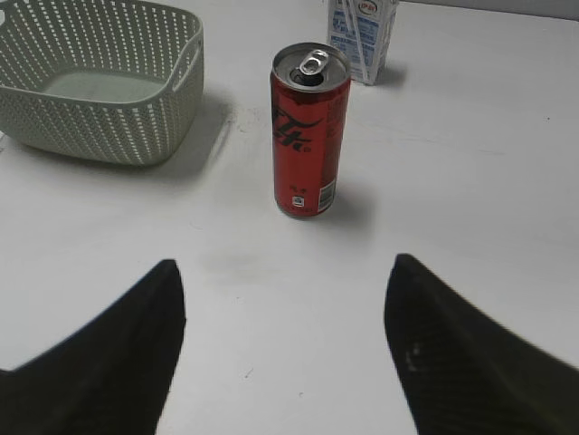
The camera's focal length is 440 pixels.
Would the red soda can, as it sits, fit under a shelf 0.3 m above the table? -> Yes.
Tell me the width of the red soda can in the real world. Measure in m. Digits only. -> 0.050
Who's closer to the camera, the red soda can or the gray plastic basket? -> red soda can
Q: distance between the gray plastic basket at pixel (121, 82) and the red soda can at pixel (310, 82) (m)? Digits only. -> 0.306
